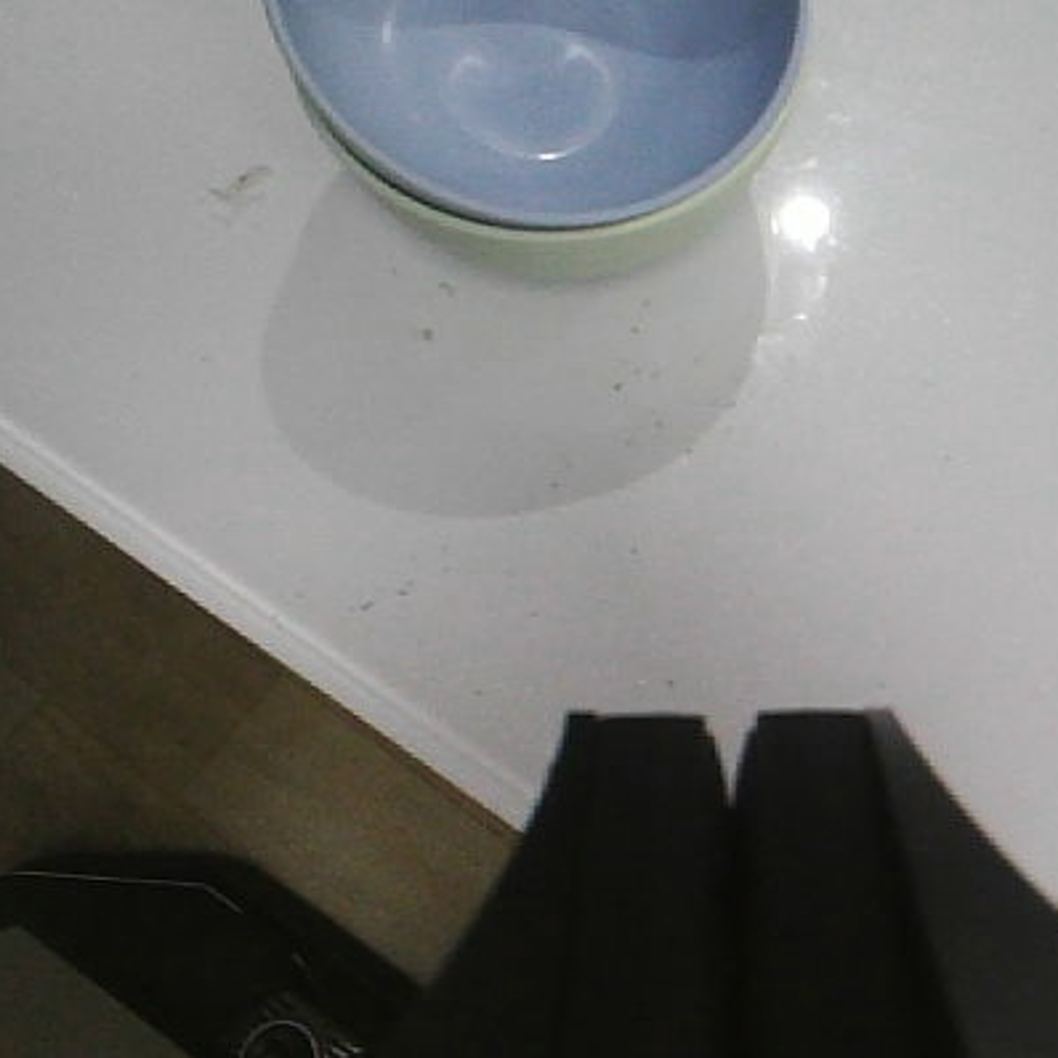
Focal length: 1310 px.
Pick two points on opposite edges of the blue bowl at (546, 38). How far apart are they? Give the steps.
Physical span ~ 12.9 cm
Edges: (277, 39), (801, 39)
Span in pixels = 801 - 277 = 524 px
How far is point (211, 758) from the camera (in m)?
1.025
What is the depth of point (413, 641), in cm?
33.7
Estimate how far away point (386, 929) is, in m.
0.985
